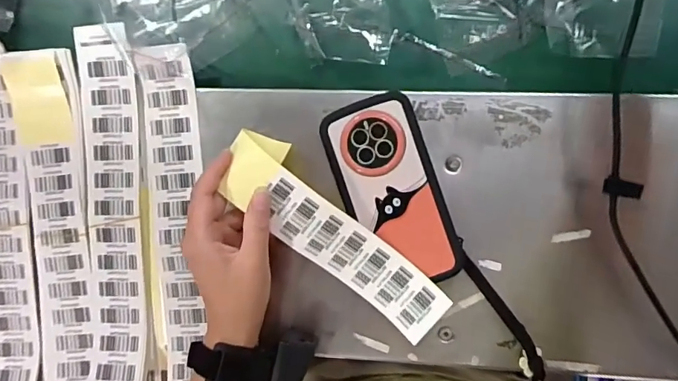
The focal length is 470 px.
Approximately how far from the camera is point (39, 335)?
1.498 feet

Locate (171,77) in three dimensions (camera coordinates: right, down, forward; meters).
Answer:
(-0.154, -0.104, 0.434)

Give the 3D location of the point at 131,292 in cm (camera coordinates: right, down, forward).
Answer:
(-19.5, 9.6, 44.2)

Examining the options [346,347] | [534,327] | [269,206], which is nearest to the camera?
[269,206]

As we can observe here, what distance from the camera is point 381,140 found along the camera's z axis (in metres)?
0.400

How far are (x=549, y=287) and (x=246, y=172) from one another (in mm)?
408

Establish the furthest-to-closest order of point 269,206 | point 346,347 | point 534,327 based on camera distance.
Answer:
point 534,327 > point 346,347 > point 269,206

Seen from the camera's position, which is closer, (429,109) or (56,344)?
(429,109)

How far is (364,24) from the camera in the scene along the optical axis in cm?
42.8

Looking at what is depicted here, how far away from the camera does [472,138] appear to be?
410 mm

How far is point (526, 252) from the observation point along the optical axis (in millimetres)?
598

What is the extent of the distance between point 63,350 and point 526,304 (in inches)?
20.35

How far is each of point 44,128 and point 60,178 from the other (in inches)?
1.91

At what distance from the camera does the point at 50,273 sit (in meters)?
0.452

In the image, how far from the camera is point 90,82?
0.435 metres

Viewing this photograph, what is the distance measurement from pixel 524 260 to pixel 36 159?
1.830 ft

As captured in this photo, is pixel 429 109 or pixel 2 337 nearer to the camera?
pixel 429 109

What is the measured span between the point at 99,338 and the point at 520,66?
464mm

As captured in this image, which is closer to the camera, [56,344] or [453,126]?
[453,126]

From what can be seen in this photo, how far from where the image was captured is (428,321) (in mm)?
393

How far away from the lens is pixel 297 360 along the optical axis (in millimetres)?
417

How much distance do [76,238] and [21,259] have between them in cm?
5.7

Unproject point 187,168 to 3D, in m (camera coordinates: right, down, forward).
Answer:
(-0.141, -0.020, 0.439)
